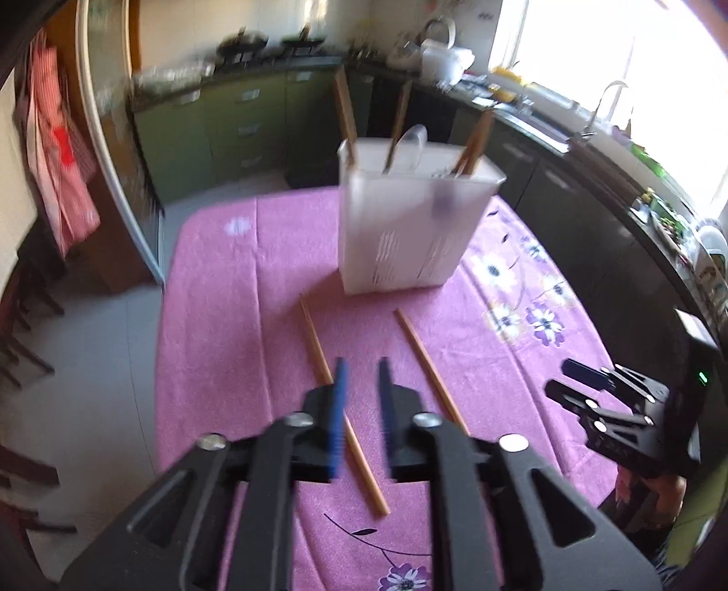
1. Assess if point (143, 423) is at a larger distance from the camera than point (325, 503). Answer yes or no.
Yes.
2. For this image, is point (245, 409) less than 9 cm away from the camera? Answer yes or no.
No.
3. Find the depth of point (452, 122). Reply in plain English.
It's about 91.8 cm away.
4. In this picture, how far from the camera is point (275, 95)? Reply in plain English.
Roughly 121.9 cm.
5. the camera and point (372, 178) less than 10 cm apart? Answer yes or no.
No.
6. What depth would a depth sensor at the camera report for point (537, 143)? Reply in plain English.
Point (537, 143) sits about 65.9 cm away.
7. how far away is point (245, 409) from point (275, 95)
Reply in plain English.
Straight line: 163.7 cm.
